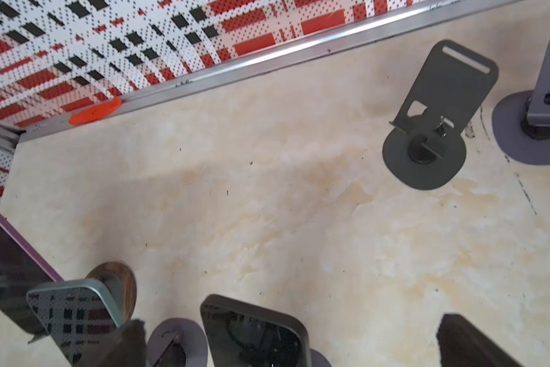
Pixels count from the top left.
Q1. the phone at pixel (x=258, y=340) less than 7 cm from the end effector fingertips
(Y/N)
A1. N

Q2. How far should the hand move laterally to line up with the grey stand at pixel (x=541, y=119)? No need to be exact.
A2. right 22 cm

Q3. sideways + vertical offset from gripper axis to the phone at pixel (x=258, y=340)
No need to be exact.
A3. left 2 cm, down 8 cm

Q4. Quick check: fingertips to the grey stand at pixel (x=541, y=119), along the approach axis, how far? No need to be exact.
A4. 19 cm

